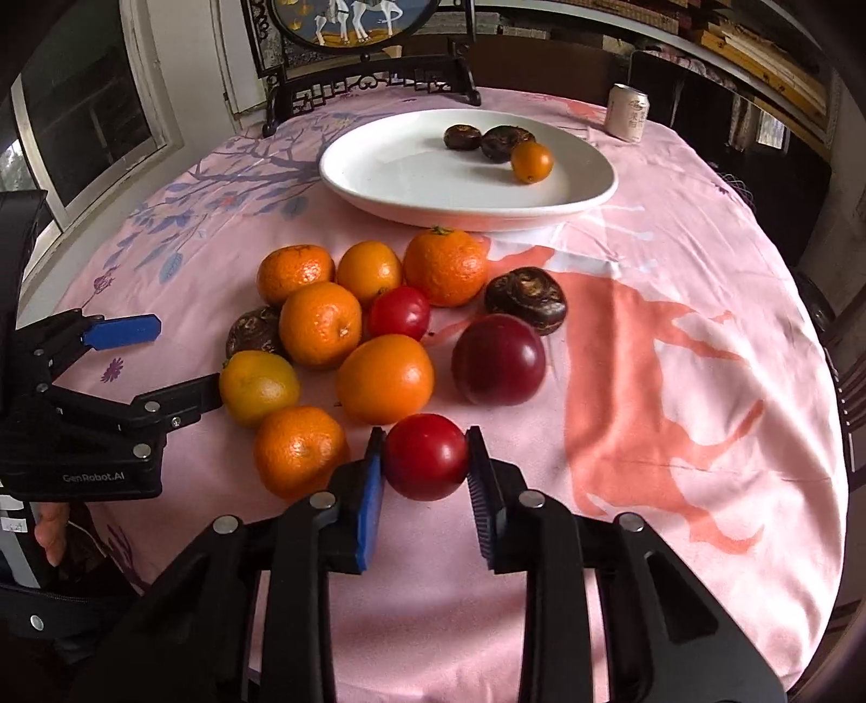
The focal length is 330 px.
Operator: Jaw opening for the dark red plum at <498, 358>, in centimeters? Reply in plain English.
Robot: The dark red plum at <498, 358> is approximately 3.8 cm in width.
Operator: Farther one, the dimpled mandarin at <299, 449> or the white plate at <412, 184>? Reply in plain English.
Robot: In this photo, of the dimpled mandarin at <299, 449> and the white plate at <412, 184>, the more distant one is the white plate.
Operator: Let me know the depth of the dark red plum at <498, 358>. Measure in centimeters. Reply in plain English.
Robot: The dark red plum at <498, 358> has a depth from the camera of 12.4 cm.
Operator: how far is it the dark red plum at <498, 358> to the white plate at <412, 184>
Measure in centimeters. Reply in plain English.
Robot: Straight-line distance, the dark red plum at <498, 358> to the white plate at <412, 184>: 19.8 cm.
